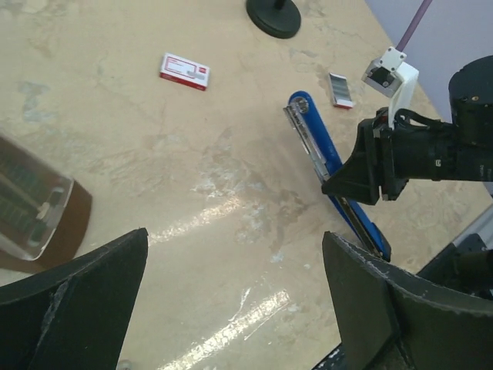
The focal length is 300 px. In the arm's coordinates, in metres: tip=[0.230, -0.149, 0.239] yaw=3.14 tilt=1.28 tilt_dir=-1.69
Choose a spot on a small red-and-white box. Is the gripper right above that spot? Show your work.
Small red-and-white box: at (179, 69)
Going straight down, the gripper lands at: (170, 284)
Error right in the picture ≈ -0.021 m, after correcting for the viewing angle (in raw pixels, the point is right of the landing spot)
Error up in the picture ≈ 0.295 m
Picture right, in the arm's axes = (cos(yaw), sin(yaw)) = (cos(3.14), sin(3.14)) = (-1.000, 0.002)
Picture up, in the arm's axes = (-sin(yaw), cos(yaw)) = (-0.002, -1.000)
Move = error right × picture right + error up × picture up = -0.021 × (-1.000, 0.002) + 0.295 × (-0.002, -1.000) = (0.020, -0.295) m
Target = tip + move = (0.230, -0.149) + (0.020, -0.295) = (0.250, -0.444) m
Distance to move = √(0.020² + (-0.295)²) = 0.296 m
Lined up (within 0.02 m)? 0.296 ≥ 0.02, so no
